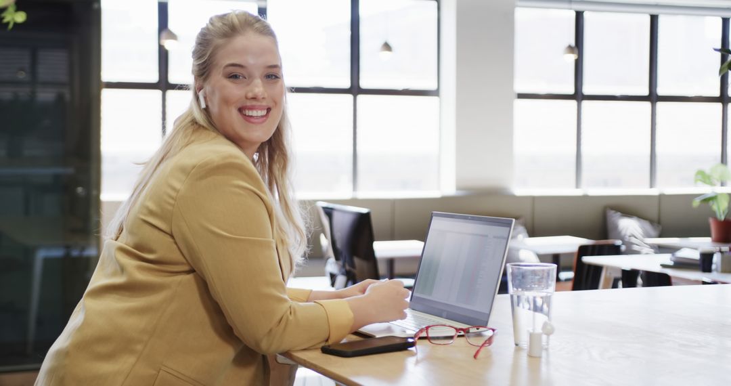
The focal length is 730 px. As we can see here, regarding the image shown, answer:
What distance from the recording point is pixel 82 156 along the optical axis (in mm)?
3381

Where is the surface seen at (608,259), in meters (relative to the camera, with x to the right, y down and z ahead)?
(1.37, 0.38, 4.12)

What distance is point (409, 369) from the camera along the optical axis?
1.31 meters

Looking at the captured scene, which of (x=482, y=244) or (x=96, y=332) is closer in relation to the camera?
(x=96, y=332)

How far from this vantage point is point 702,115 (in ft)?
25.6

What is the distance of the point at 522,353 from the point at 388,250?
364cm

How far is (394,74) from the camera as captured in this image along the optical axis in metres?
6.85

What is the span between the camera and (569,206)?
6.91m

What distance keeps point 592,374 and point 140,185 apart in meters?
0.93

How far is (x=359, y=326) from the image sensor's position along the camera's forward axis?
1.49 metres

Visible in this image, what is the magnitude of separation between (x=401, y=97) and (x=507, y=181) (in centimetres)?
127

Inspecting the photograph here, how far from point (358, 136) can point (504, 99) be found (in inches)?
54.5

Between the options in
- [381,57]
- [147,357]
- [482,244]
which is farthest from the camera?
[381,57]

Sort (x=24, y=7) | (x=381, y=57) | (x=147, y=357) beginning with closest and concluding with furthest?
(x=147, y=357) < (x=24, y=7) < (x=381, y=57)

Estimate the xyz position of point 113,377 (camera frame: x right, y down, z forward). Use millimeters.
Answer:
(-455, 333, 1321)

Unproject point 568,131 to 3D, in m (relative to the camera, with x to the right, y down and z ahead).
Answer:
(2.06, -0.62, 7.41)

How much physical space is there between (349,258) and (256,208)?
150cm

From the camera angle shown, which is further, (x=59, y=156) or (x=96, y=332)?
(x=59, y=156)

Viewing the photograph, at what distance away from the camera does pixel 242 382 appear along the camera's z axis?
1444 mm

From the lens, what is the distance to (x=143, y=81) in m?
6.16

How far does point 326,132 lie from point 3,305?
12.2ft

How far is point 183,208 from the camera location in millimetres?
1326

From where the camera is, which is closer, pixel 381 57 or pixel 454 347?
pixel 454 347
